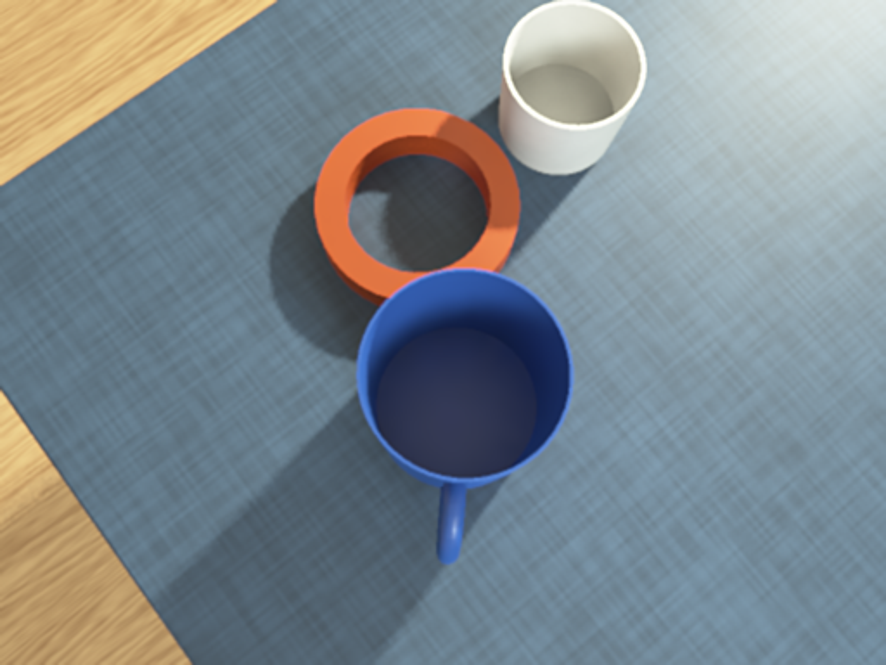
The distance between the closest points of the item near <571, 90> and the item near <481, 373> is 0.09 meters.
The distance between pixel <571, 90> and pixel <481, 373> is 0.17 meters.
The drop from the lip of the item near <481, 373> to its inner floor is 0.09 meters.
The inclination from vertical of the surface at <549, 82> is 90 deg.
